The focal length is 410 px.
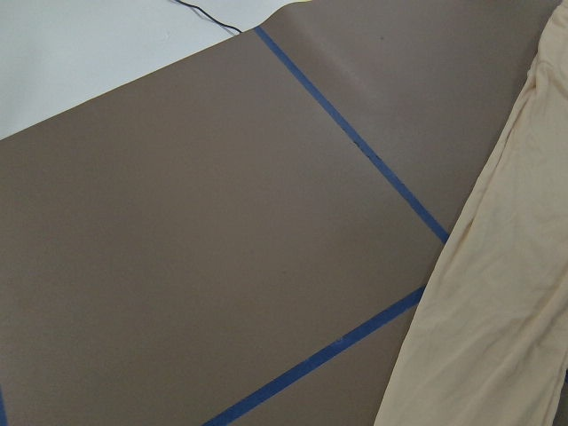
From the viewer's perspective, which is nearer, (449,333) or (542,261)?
(449,333)

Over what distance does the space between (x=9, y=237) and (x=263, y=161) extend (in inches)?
10.67

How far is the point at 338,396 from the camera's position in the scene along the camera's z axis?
0.327m

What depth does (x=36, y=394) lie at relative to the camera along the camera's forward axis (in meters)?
0.343

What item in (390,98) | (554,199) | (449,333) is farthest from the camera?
(390,98)

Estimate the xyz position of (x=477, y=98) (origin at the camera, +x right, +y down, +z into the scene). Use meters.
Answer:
(0.218, -0.132, 0.464)

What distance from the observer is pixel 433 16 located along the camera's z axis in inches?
21.09

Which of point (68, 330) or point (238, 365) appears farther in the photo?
point (68, 330)

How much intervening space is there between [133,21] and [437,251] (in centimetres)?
67.1

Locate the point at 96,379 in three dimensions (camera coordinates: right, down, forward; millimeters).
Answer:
(-158, 138, 346)

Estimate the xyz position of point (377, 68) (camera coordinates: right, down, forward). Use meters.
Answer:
(0.112, -0.177, 0.498)

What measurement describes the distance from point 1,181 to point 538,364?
1.813 ft

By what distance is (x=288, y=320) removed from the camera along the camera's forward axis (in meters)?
0.359

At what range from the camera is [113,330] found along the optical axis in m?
0.365

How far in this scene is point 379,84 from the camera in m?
0.485

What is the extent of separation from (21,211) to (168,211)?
15.9cm

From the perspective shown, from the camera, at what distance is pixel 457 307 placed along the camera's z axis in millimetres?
351

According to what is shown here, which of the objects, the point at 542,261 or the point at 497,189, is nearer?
the point at 542,261

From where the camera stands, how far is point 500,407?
313mm

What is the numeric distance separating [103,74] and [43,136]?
0.803ft

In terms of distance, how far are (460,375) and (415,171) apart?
0.197 metres

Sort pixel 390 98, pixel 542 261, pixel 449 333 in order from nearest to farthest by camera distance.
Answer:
1. pixel 449 333
2. pixel 542 261
3. pixel 390 98

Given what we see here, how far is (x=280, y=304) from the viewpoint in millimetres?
366
